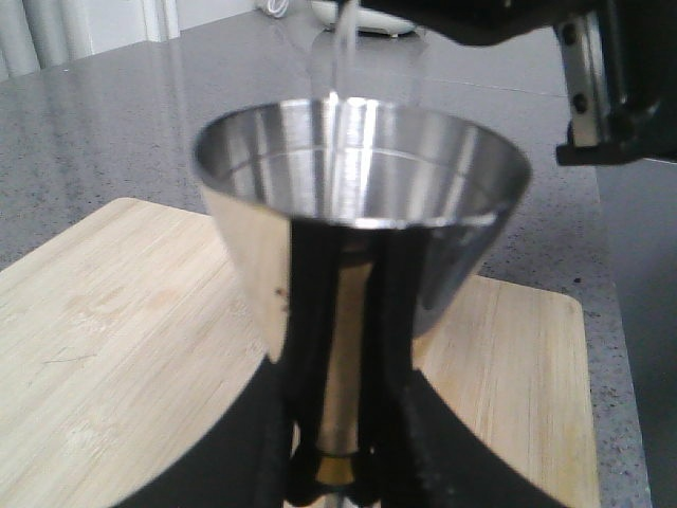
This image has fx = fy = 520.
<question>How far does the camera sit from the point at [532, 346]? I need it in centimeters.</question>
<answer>It's roughly 23.4 centimeters from the lens.</answer>
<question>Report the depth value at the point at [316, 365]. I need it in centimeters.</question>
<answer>Roughly 7.9 centimeters from the viewpoint.</answer>
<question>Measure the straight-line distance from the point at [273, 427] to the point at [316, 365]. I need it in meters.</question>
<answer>Just about 0.011 meters.</answer>
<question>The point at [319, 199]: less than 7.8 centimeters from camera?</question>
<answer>no</answer>
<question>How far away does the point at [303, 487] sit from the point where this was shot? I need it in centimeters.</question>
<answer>Looks like 6.5 centimeters.</answer>
